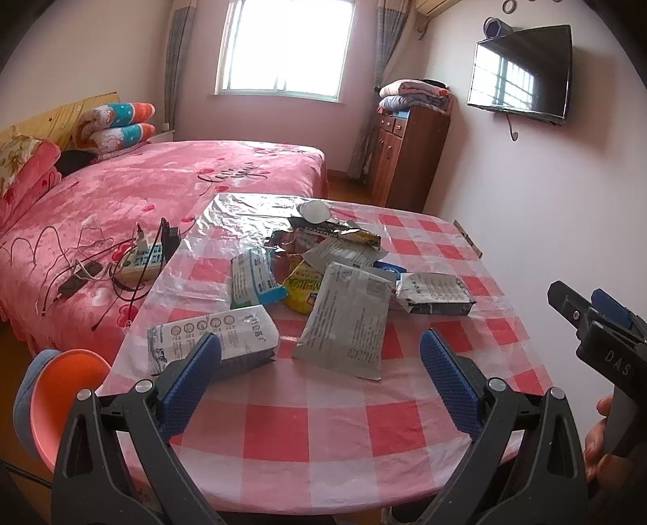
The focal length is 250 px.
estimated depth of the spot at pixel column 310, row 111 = 231.2 centimeters
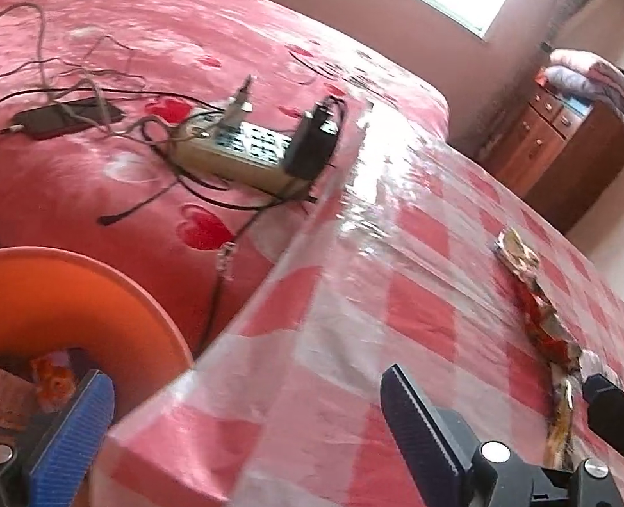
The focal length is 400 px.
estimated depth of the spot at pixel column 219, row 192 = 39.1 centimeters
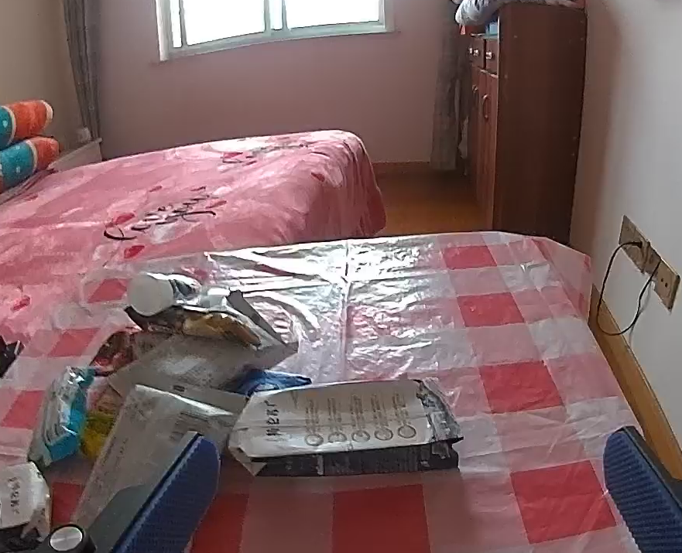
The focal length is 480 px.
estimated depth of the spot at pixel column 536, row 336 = 39.5 centimeters
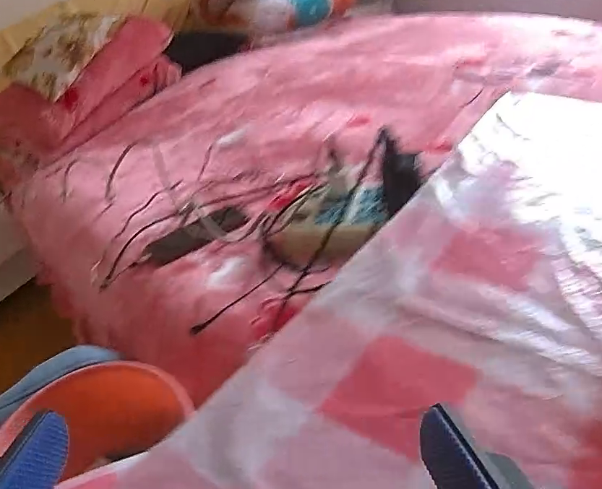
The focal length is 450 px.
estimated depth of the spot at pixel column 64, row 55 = 125.6 centimeters
